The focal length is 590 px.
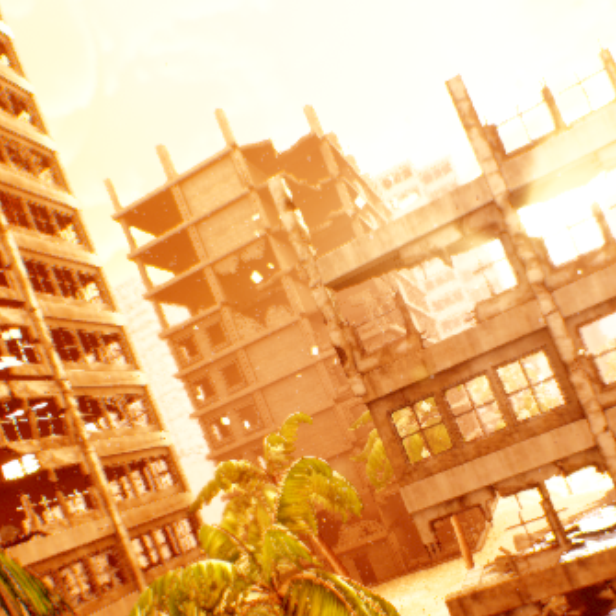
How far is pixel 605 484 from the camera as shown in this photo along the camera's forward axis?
4782 cm

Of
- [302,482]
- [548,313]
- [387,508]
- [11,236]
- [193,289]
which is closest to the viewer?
[302,482]

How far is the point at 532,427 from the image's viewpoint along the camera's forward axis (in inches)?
518

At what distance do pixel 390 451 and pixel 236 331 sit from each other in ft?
93.8

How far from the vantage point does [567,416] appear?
1290cm

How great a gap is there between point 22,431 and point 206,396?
1670cm

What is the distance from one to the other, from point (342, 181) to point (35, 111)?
20.7 metres

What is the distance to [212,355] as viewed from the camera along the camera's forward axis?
1670 inches

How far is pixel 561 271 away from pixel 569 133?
307 centimetres

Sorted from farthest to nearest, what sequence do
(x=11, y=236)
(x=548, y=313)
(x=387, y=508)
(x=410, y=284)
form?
(x=410, y=284) → (x=387, y=508) → (x=11, y=236) → (x=548, y=313)

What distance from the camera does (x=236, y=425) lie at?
4156cm

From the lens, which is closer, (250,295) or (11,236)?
(11,236)

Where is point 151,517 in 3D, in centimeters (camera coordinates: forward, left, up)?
(2427, 638, -882)

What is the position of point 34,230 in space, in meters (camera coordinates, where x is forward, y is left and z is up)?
(27.59, 11.24, 2.85)

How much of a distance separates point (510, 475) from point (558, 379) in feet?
8.32

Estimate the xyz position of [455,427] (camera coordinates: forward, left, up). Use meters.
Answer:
(13.89, -3.66, -2.98)

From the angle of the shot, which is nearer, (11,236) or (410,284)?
(11,236)

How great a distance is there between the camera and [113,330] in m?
28.7

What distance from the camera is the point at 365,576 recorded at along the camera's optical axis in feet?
130

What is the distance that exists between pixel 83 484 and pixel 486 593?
22.1m

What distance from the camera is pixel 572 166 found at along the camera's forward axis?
543 inches

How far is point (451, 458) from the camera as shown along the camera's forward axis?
13.8 meters

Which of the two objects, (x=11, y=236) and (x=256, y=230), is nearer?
(x=11, y=236)
